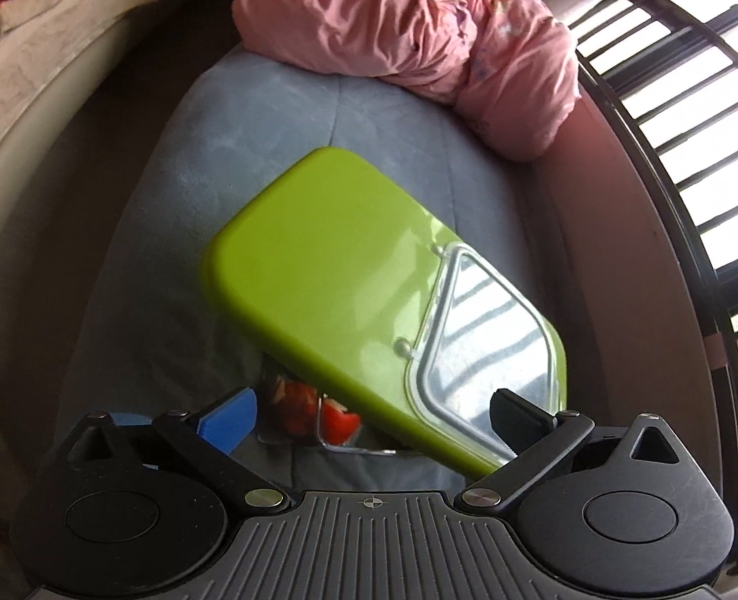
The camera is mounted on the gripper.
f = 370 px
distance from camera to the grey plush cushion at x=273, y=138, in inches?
19.0

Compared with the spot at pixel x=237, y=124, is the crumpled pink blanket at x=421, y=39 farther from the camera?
yes

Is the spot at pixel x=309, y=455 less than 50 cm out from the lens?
yes

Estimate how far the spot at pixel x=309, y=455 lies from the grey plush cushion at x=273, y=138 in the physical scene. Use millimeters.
424

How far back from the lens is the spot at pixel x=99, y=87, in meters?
0.586

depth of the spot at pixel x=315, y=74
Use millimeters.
610

